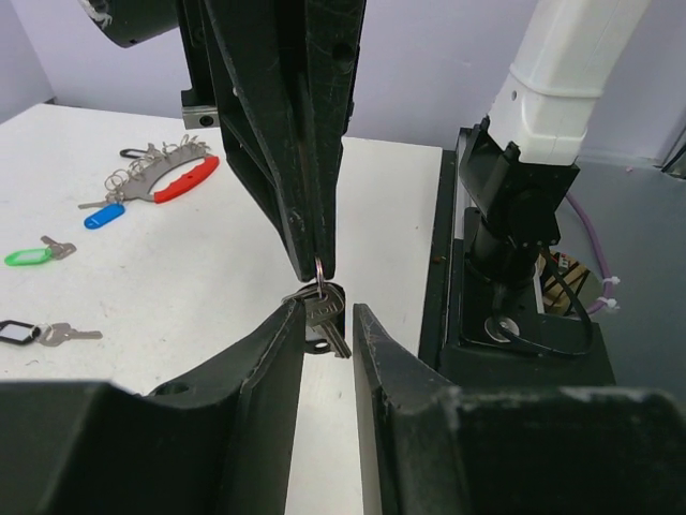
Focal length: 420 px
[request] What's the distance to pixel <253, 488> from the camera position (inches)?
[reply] Maybe 2.8 inches.
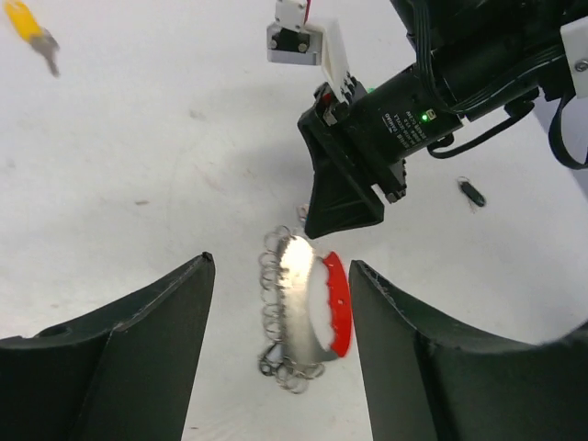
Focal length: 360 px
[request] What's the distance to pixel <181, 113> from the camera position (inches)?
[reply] Maybe 16.8 inches.
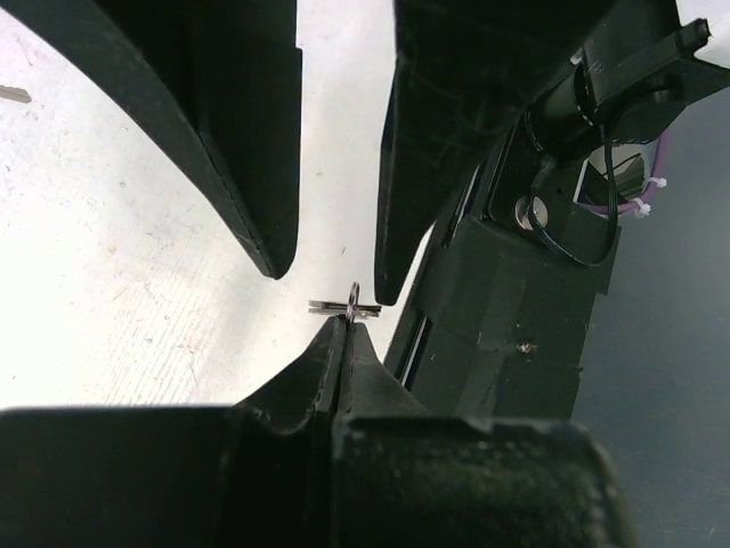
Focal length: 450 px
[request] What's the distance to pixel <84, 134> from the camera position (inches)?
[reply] Maybe 11.3 inches.
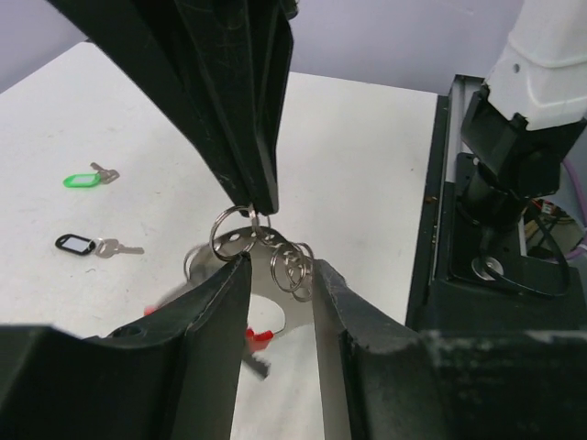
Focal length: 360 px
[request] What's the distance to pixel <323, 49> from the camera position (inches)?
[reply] Maybe 24.8 inches.
